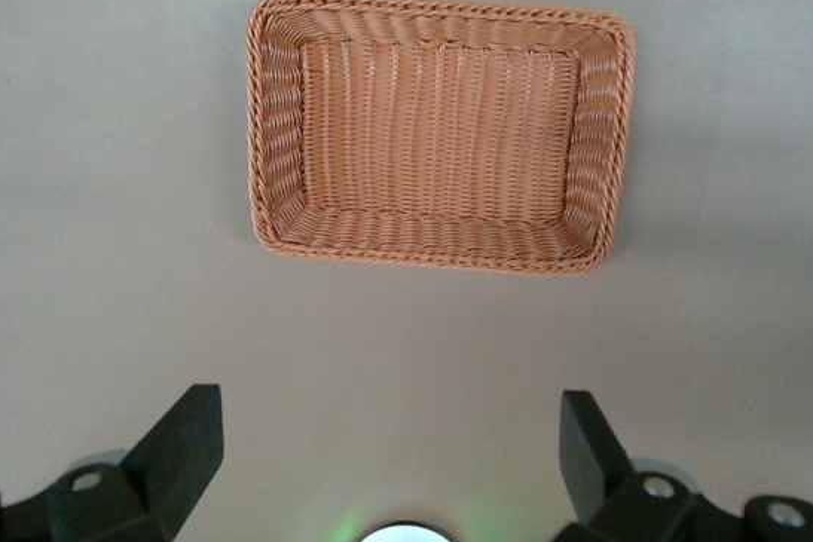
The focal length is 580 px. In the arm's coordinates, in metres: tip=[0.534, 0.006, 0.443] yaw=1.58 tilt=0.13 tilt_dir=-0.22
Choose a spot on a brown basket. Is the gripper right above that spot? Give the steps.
Brown basket: at (439, 3)
Going straight down, the gripper lands at: (430, 173)
Error right in the picture ≈ 0.012 m
Error up in the picture ≈ 0.160 m
Picture right, in the arm's axes = (cos(yaw), sin(yaw)) = (cos(1.58), sin(1.58)) = (-0.009, 1.000)
Picture up, in the arm's axes = (-sin(yaw), cos(yaw)) = (-1.000, -0.009)
Move = error right · picture right + error up · picture up = 0.012 · (-0.009, 1.000) + 0.160 · (-1.000, -0.009) = (-0.160, 0.011) m
New position = tip + move = (0.534, 0.006) + (-0.160, 0.011) = (0.374, 0.017) m
Distance to move = √((-0.160)² + 0.011²) = 0.160 m
Lined up (within 0.02 m)? 0.160 ≥ 0.02, so no
